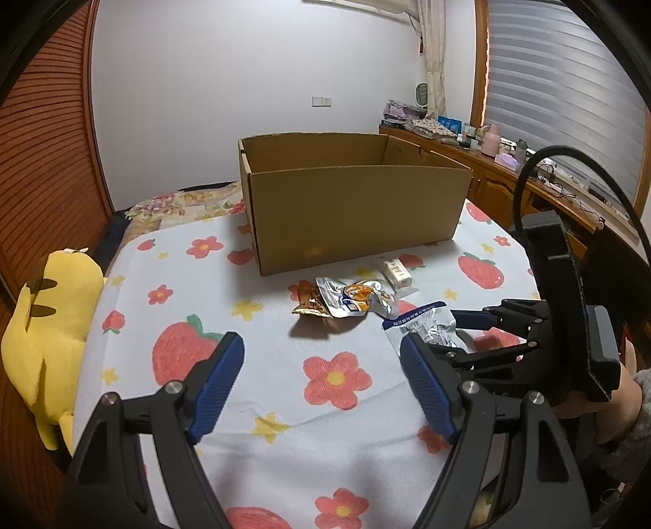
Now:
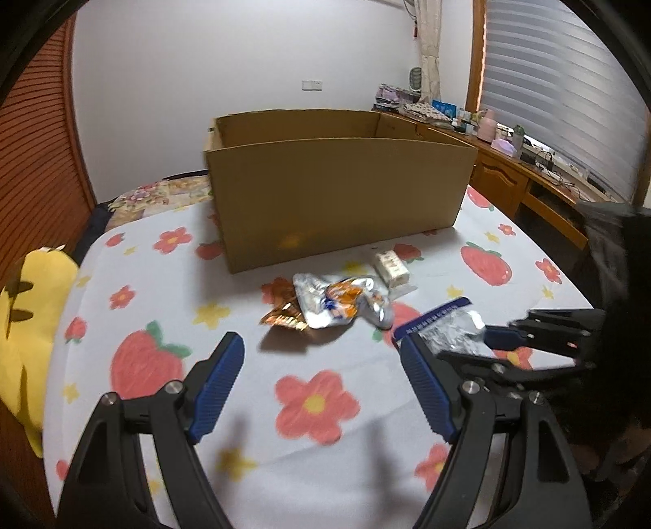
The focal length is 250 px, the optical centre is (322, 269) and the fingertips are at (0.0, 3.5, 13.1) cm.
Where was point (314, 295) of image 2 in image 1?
[333, 294]
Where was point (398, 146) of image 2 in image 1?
[404, 171]
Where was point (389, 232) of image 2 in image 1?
[395, 243]
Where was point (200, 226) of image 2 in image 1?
[230, 236]
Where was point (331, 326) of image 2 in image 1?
[349, 316]
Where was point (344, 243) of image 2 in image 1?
[357, 252]
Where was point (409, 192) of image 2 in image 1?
[412, 210]
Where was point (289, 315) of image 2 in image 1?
[314, 308]
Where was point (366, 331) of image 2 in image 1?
[377, 322]
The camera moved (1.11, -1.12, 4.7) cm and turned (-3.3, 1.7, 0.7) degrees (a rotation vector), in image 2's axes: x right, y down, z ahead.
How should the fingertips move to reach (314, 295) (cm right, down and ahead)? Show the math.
In image 1: (333, 294)
Lens distortion: small
Corrected for the turn = (333, 294) rotated by (3.3, -1.7, -0.7) degrees = (326, 279)
Parallax in y = 279 − 295 = -16 px
Pixels from centre = 279 − 269 = 10 px
Depth = (focal length × move down − pixels from centre × move ahead) / parallax = (250 × (-1.12) − 10 × 4.7) / (-16) = (-280 − 47) / (-16) = -327 / (-16) = 20.4 cm
Right of the camera = (x − centre x) × depth / focal length = (314 − 322) × 20.4 / 250 = -0.7 cm
Down from the camera = (y − centre y) × depth / focal length = (295 − 269) × 20.4 / 250 = 2.1 cm
From the fingertips = (right, down, depth) − fingertips = (-0.7, 2.1, 20.4) − (0.0, 3.5, 13.1) = (-0.7, -1.4, 7.3) cm
Would closing now pinch that exact spot? no
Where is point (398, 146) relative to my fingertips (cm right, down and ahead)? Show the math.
In image 1: (404, 171)
Lens distortion: too large to triangulate
Depth ≈ 20.1 cm
Right of the camera ≈ 7.0 cm
Down from the camera ≈ -11.3 cm
From the fingertips = (right, down, depth) − fingertips = (7.0, -11.3, 20.1) − (0.0, 3.5, 13.1) = (7.0, -14.8, 7.0) cm
Would closing now pinch that exact spot? no
